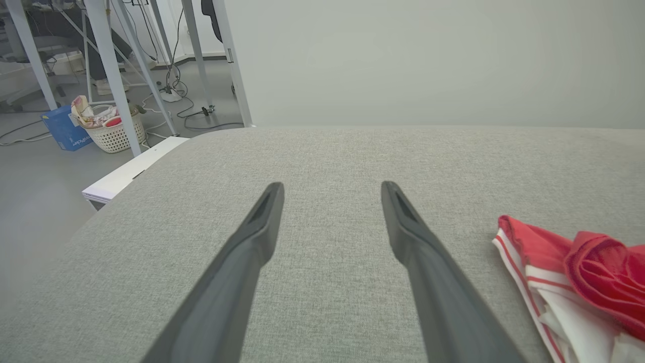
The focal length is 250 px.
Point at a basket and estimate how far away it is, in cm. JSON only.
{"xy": [108, 136], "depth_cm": 117.7}
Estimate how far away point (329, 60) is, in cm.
60.5
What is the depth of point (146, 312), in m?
0.19
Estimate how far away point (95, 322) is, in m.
0.18
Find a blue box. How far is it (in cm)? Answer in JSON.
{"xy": [70, 135], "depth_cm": 124.4}
